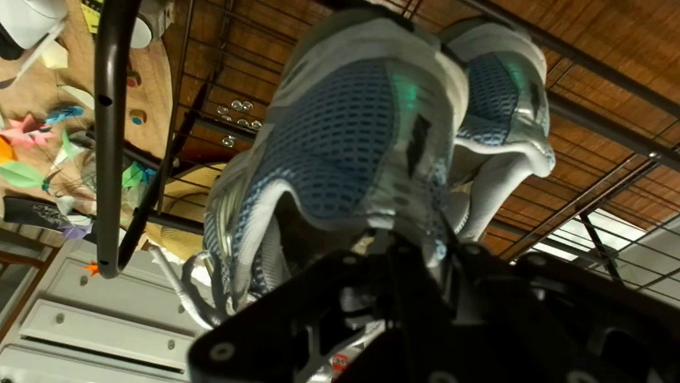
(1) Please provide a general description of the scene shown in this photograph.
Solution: A pair of blue and white athletic shoes is seen close up among the bars of a dark wire rack, with a brown wooden surface behind it. Small, colourful pieces are scattered over a lighter surface on the left. Dark gripper parts occupy the bottom of the view.
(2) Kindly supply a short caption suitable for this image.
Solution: A pair of blue and white athletic shoes beside a black wire rack, viewed from a gripper's camera.
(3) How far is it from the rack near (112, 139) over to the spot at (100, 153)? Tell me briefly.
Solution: Looks like 1.4 cm.
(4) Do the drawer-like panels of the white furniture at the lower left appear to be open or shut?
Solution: The drawer-like panels appear to be shut.
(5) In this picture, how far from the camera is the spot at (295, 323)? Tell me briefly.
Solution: That's 9.4 cm.
